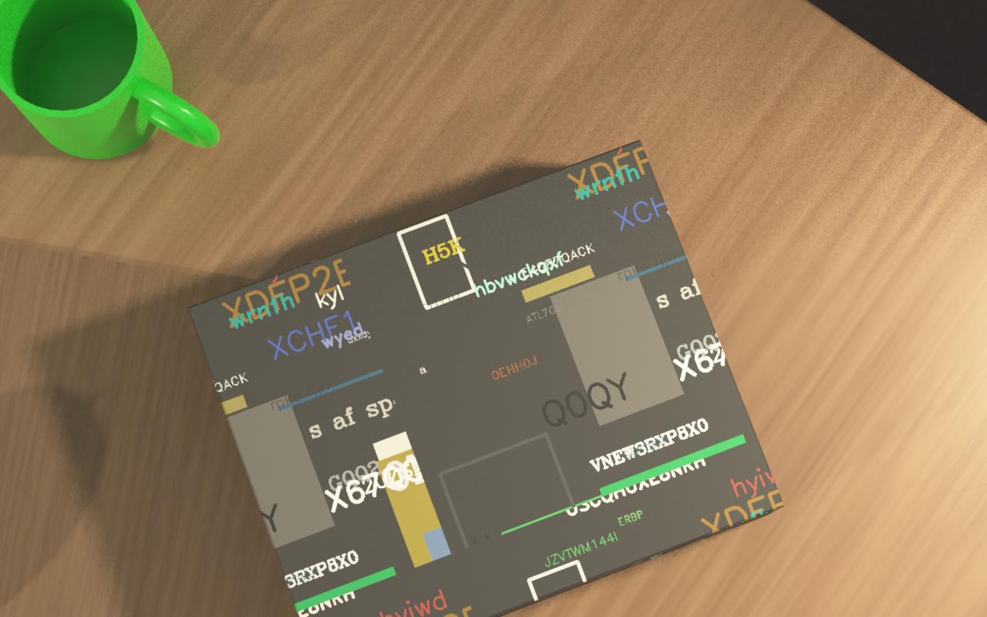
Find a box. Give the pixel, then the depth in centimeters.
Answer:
[487, 402], 102.7 centimeters

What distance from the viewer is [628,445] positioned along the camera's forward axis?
40.31 inches

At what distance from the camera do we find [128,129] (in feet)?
3.53

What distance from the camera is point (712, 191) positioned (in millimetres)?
1104

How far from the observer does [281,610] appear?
3.530 ft

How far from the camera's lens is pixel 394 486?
102.2 centimetres

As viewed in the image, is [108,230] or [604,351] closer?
[604,351]

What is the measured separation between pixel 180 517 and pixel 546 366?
186mm

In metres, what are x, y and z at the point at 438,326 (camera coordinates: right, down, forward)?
(-0.024, 0.008, 1.032)

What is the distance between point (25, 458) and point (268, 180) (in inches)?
6.62

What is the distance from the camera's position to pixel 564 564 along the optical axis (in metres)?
1.02

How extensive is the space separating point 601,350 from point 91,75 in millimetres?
276

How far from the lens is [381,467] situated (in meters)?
1.02

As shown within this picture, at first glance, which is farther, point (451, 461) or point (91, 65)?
point (91, 65)

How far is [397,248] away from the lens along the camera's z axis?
103.7 centimetres

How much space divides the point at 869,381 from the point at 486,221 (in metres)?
0.20

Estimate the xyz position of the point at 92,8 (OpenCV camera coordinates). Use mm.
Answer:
(-183, -137, 1096)
